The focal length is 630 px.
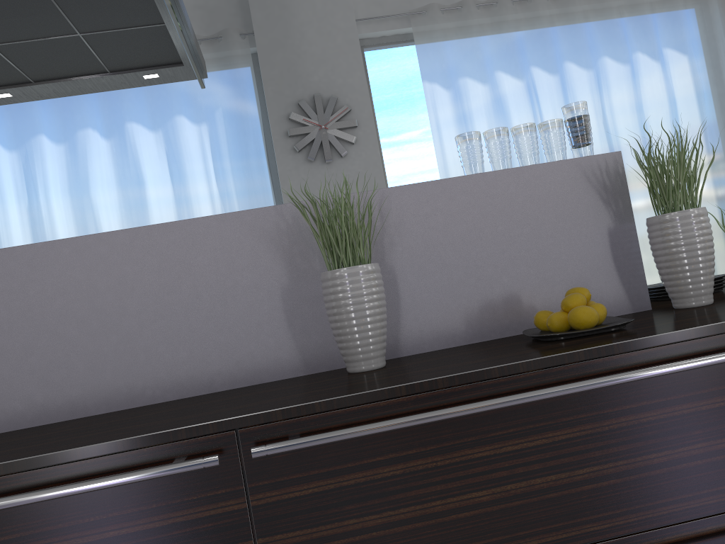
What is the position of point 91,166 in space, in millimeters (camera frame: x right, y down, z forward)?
(-1933, -750, 4482)

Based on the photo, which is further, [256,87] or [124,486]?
[256,87]

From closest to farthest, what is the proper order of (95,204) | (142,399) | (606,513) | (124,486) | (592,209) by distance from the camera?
(124,486)
(606,513)
(142,399)
(592,209)
(95,204)

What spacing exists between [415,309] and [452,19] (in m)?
3.81

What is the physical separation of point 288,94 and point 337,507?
3.85 meters

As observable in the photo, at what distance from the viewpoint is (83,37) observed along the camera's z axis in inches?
82.5

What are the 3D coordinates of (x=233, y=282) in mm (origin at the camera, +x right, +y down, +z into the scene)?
(-329, 26, 1609)

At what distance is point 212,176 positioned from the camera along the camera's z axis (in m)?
4.52

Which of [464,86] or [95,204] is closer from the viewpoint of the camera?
[95,204]

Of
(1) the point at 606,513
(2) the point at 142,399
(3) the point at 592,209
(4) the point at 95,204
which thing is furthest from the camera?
(4) the point at 95,204

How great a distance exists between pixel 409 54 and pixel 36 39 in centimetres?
338

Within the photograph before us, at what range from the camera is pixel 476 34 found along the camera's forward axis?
4780 mm

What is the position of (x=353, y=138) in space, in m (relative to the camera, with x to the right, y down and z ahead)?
(-0.06, -0.96, 4.54)

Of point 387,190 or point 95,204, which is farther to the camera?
point 95,204

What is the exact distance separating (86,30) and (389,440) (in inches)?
67.3

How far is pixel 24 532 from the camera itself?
42.6 inches

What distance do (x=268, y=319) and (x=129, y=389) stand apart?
38 centimetres

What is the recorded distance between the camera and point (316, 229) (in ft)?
5.38

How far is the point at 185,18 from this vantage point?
2.09m

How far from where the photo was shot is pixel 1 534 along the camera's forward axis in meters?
1.08

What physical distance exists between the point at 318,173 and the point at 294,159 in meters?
0.21

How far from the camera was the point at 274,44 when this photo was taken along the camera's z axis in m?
4.57

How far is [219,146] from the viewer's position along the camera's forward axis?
4.57m
